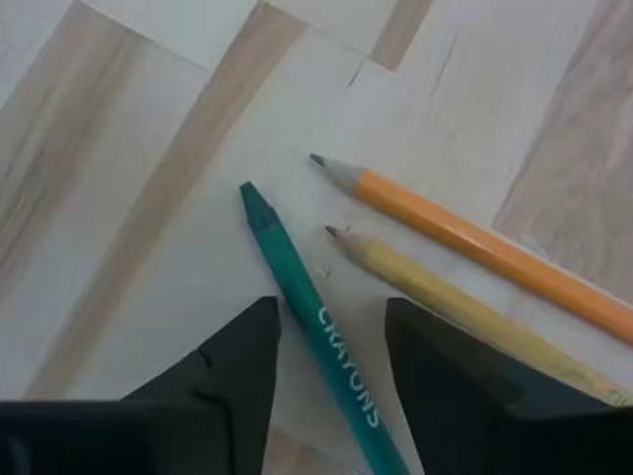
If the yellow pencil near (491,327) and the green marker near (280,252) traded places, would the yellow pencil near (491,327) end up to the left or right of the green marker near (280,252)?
left
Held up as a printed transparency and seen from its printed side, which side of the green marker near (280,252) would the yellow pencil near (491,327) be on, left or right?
right
